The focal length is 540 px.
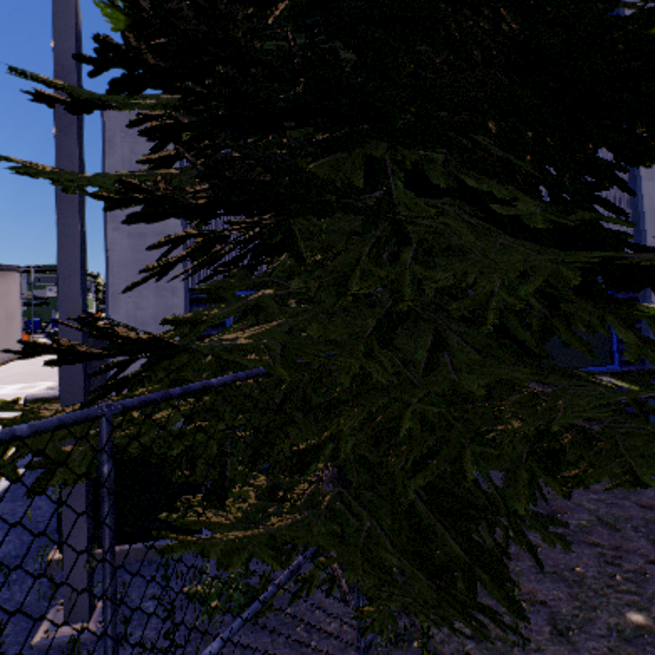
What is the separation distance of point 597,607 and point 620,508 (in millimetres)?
1946

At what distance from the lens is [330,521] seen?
2.29 metres

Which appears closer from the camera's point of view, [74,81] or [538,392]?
[538,392]

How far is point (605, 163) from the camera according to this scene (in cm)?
363

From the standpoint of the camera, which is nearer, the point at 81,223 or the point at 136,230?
the point at 81,223

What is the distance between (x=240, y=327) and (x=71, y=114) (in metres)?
2.29

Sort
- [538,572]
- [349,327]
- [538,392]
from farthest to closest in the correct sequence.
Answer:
[538,572] > [349,327] > [538,392]

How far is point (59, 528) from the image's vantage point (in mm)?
5464

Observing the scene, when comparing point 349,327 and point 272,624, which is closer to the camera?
point 349,327

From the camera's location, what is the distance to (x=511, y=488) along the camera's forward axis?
256 cm

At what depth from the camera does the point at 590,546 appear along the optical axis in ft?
17.3

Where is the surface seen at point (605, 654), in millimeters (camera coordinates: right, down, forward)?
(1891, 2176, 3816)

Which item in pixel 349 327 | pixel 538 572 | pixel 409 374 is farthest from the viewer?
pixel 538 572

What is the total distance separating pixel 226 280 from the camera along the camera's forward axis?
455 centimetres

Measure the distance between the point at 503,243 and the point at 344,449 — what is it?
1.91 meters

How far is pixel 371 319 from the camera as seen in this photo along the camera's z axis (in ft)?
11.0

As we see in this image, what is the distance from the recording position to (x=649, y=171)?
8.22 meters

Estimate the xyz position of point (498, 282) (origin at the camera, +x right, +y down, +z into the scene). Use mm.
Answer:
(942, -265, 2893)

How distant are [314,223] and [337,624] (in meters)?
3.00

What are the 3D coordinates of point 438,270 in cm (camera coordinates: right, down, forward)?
(66, -36, 314)

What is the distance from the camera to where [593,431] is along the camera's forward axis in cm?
264

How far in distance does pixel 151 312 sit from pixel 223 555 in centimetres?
549

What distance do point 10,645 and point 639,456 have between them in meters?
4.48
